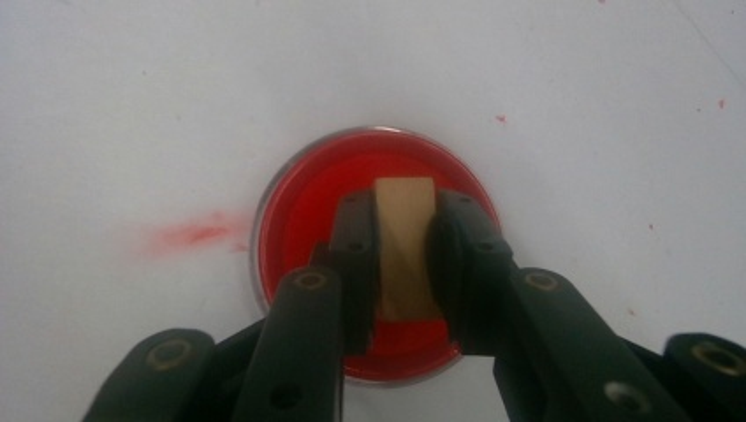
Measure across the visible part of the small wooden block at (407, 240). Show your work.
Real size ≈ 3.4 cm
Opposite edges: (406, 177), (410, 320)
Size in pixels = √((410 − 406)² + (320 − 177)²) = 143 px
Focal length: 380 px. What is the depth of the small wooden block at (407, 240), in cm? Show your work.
Distance from the camera = focal length × real size / size in pixels = 380 × 3.4 / 143 = 9.0 cm
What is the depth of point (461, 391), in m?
0.127
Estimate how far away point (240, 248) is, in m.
0.124
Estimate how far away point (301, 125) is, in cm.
13.5
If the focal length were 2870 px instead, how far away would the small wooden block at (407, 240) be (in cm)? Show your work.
Distance from the camera = focal length × real size / size in pixels = 2870 × 3.4 / 143 = 68.2 cm
